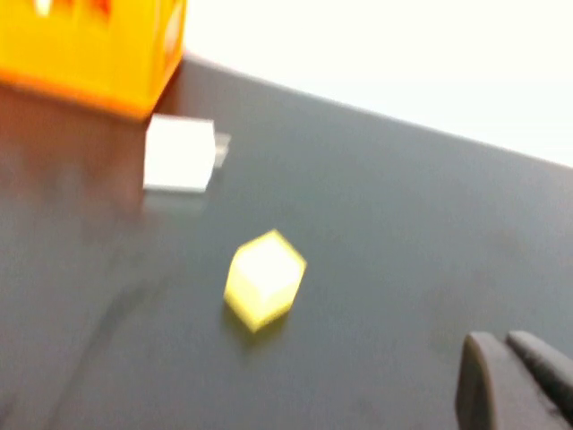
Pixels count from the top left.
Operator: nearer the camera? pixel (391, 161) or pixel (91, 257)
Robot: The nearer to the camera, of pixel (391, 161) and pixel (91, 257), is pixel (91, 257).
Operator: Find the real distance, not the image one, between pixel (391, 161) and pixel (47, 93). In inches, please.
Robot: distance from pixel (391, 161) to pixel (47, 93) is roughly 13.5 in
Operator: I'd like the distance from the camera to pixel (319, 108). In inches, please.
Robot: Pixel (319, 108) lies at roughly 23.9 in from the camera.
